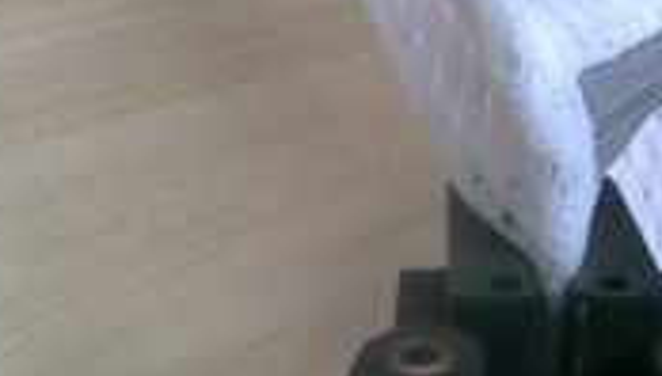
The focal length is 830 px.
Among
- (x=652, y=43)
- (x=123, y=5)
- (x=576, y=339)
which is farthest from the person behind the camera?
(x=123, y=5)

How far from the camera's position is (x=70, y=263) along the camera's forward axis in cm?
12.9

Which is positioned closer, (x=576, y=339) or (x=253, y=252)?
(x=576, y=339)

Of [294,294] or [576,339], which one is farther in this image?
[294,294]

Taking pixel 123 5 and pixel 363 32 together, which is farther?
pixel 363 32

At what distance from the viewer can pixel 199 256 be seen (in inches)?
5.56

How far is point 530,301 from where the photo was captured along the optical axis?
79 mm

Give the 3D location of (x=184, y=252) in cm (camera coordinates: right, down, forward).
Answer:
(-2.3, 1.1, 14.0)

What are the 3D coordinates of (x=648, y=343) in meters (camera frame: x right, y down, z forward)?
(0.030, 0.015, 0.076)

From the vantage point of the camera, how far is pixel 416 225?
0.170 meters

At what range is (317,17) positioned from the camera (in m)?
0.169

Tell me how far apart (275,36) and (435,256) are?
2.16 inches

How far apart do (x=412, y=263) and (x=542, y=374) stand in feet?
0.277

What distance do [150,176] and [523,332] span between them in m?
0.079

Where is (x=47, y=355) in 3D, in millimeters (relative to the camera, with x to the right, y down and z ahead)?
(-40, 24, 124)

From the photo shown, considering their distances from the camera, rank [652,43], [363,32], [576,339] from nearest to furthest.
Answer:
[576,339]
[652,43]
[363,32]

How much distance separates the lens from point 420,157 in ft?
0.577

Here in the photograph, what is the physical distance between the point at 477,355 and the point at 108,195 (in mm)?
81

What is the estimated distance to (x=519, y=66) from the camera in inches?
3.60

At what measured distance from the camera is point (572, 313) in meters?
0.081

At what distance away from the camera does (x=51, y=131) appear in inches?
5.24

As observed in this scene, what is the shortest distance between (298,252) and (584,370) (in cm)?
8.1
